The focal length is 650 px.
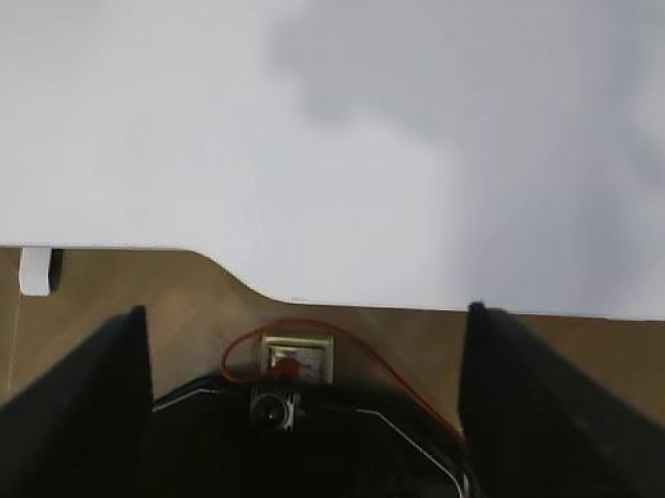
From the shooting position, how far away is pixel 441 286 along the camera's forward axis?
12.06 inches

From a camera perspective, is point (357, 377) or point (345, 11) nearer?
point (345, 11)

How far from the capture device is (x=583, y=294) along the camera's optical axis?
294 mm

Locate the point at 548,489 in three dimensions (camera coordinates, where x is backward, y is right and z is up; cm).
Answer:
(-8.8, 2.8, -3.1)

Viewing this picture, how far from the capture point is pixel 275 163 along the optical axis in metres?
0.324

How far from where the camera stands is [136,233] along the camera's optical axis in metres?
0.337

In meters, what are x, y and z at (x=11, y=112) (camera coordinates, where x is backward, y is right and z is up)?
(-0.354, -0.177, 0.075)

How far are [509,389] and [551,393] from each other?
10 mm

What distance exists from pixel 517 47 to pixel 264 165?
132 millimetres

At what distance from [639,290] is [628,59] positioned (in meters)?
0.102

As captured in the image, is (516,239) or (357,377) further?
(357,377)

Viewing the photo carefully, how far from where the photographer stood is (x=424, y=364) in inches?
43.51

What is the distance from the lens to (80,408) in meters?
0.088

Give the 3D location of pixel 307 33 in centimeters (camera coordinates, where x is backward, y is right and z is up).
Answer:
(-32.4, -1.3, 10.8)

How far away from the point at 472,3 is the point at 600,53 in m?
0.062

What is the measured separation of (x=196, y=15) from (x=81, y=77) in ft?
0.235

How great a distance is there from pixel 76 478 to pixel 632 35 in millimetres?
292

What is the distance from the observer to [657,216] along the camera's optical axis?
0.288 m

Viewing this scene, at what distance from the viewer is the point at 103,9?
346mm

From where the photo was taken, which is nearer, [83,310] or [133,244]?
[133,244]

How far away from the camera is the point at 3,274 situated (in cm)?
125.6
